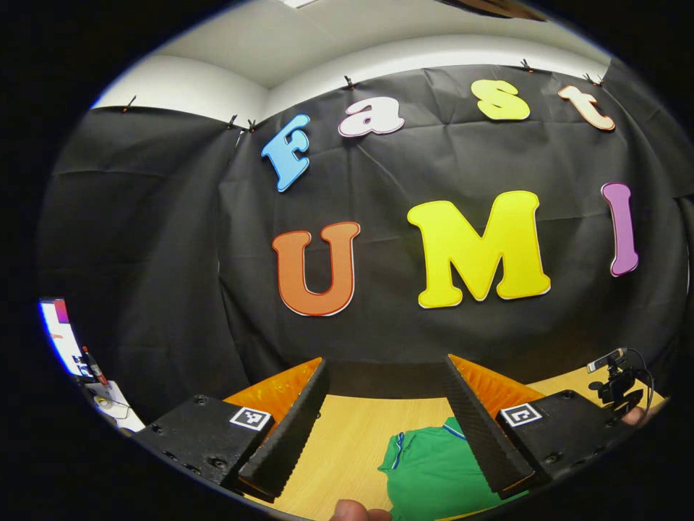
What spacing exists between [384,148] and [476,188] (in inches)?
12.34

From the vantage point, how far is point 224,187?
0.84 m

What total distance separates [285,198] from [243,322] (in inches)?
19.96

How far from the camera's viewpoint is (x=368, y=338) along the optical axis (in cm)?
56.4

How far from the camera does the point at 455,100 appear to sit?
542 millimetres

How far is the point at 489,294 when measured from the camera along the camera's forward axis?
0.46 metres

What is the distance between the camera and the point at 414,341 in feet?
1.71

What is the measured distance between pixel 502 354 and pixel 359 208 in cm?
59.5

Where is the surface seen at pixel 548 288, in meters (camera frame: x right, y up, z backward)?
(0.480, -0.077, -0.399)

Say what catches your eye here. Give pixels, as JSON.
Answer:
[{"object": "bright screen", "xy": [57, 333]}, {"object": "shirt", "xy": [433, 470]}]

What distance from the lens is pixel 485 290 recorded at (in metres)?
0.46

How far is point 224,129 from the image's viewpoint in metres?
0.86

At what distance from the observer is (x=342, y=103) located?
74.0 centimetres

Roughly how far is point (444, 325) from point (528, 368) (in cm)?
30.5

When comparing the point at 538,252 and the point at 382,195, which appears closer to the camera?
the point at 538,252

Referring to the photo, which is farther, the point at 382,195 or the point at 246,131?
the point at 246,131

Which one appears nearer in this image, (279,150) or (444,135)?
(444,135)

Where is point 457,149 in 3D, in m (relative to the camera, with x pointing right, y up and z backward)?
(0.294, 0.360, -0.526)
